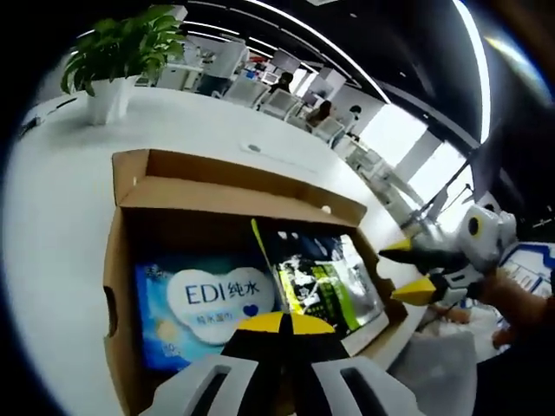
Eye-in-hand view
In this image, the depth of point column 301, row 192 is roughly 373mm.
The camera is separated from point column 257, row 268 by 198mm.
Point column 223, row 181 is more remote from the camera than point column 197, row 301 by 141mm.
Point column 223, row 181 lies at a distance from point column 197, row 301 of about 200mm.
